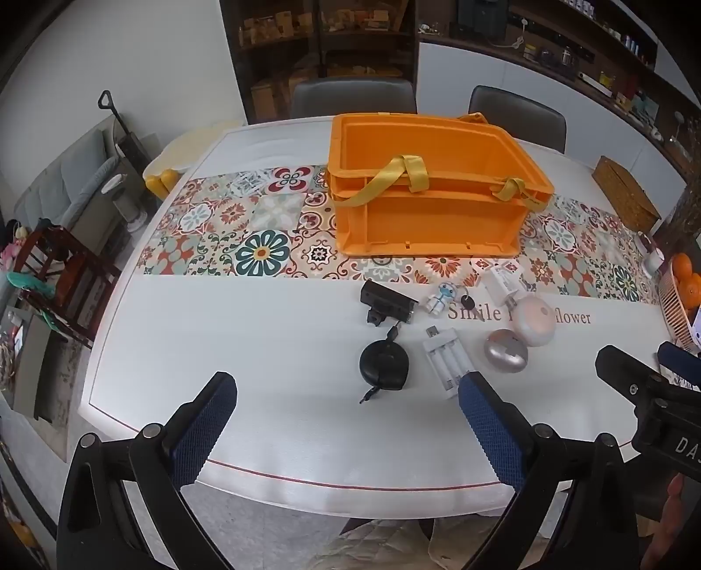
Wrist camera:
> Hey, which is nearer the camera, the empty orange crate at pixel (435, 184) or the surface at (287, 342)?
the empty orange crate at pixel (435, 184)
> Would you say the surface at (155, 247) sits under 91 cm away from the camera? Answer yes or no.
yes
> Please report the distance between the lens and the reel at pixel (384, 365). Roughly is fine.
approx. 28 cm
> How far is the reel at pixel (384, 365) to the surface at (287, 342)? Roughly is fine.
approx. 12 cm
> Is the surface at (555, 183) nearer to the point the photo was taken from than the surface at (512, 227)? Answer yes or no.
no
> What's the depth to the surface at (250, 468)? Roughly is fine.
approx. 25 cm
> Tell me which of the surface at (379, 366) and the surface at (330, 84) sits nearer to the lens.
the surface at (379, 366)
